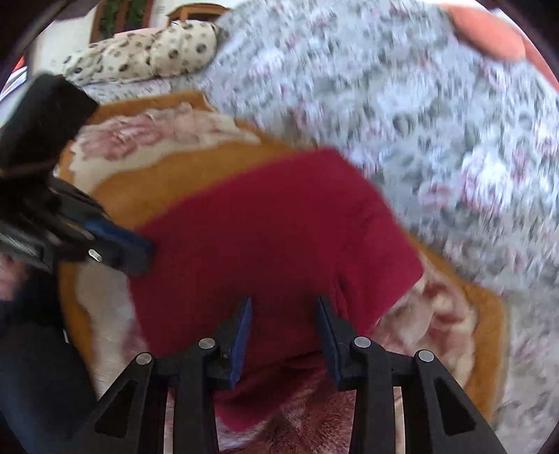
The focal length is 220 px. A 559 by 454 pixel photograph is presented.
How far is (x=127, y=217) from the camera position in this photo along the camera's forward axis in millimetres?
199

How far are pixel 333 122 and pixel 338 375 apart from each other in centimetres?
42.8

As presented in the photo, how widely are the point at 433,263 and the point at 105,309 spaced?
0.417 metres

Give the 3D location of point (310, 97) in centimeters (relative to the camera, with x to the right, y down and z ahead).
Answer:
(6.2, -32.5, 38.1)

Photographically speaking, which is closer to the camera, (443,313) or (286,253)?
(286,253)

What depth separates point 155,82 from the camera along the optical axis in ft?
1.507

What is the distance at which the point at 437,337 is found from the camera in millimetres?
180

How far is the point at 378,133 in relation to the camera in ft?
1.067

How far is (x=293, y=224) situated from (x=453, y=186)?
0.315m

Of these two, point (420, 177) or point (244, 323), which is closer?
point (244, 323)

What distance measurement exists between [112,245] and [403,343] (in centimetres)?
24.9

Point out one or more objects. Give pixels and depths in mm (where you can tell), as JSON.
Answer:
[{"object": "spotted pillow", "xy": [147, 52]}, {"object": "cloth", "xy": [276, 231], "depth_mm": 147}]

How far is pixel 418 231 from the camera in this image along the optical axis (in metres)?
0.322

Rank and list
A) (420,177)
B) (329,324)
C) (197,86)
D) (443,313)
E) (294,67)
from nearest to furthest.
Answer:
(329,324), (443,313), (420,177), (294,67), (197,86)

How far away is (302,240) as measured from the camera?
0.468ft

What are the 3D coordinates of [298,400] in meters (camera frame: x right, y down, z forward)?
(0.012, 0.106, 0.123)

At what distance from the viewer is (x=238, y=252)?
0.140 meters

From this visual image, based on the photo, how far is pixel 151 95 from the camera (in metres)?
0.454
